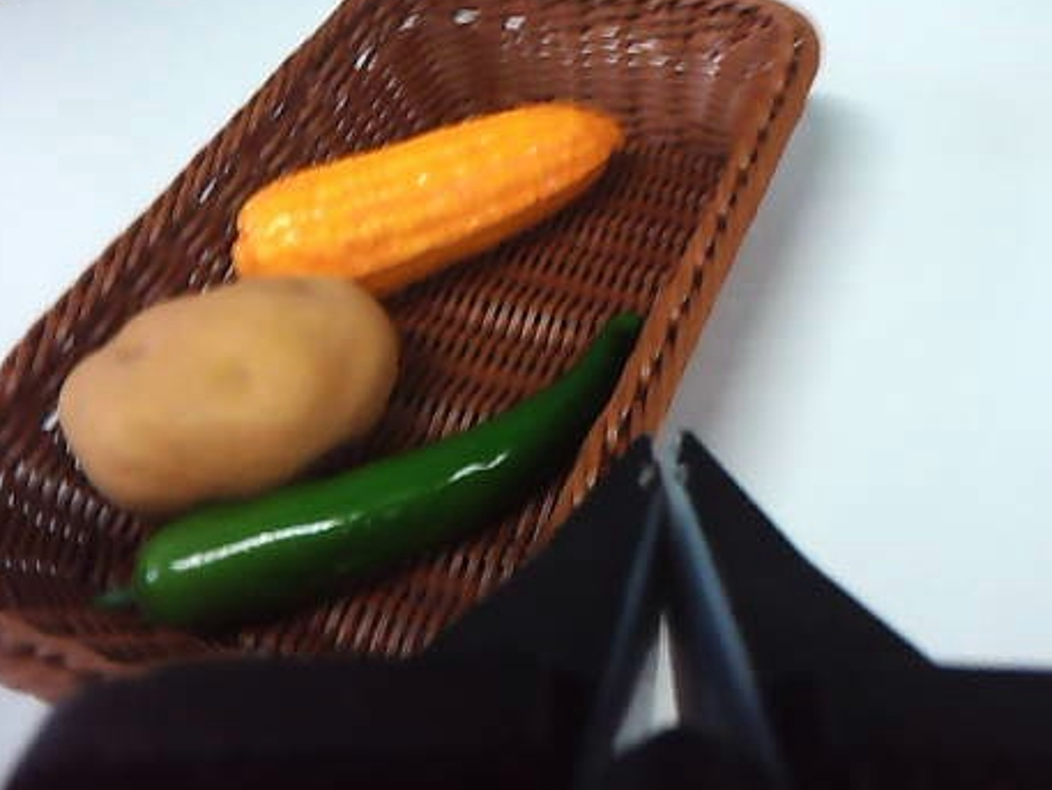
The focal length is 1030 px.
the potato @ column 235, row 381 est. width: 6.0cm
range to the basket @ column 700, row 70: 40.6cm
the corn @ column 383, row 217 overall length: 13.8cm
